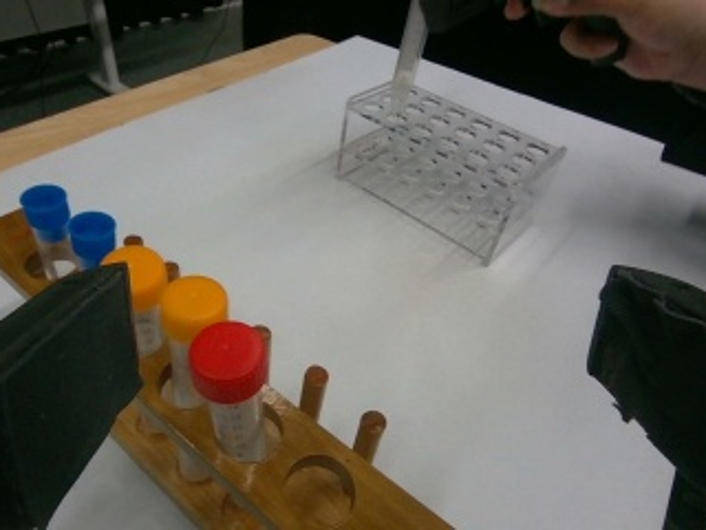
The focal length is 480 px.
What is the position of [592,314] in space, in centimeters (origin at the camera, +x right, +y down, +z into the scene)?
(16.6, 3.5, 34.6)

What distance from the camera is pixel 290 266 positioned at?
34.0 cm

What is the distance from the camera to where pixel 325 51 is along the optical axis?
648mm

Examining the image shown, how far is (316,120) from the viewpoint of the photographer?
0.50 metres

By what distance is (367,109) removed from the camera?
1.255ft

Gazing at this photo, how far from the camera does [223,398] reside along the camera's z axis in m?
0.13

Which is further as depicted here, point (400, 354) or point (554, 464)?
point (400, 354)

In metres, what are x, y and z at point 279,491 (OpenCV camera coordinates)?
(-0.023, 0.070, 0.146)

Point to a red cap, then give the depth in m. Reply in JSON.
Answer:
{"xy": [228, 361], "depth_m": 0.126}

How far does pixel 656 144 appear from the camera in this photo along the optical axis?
0.56 m

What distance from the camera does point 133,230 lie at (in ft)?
1.13

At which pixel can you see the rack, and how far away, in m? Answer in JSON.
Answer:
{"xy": [451, 166], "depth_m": 0.349}

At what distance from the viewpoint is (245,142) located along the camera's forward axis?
1.489 feet

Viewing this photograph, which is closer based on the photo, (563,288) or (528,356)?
(528,356)

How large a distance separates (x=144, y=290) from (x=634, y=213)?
1.446ft

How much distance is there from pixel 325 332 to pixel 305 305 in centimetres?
2.5

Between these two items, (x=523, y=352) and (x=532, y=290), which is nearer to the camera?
(x=523, y=352)

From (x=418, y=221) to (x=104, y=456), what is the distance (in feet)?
0.91

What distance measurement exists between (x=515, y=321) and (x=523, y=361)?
0.03 metres
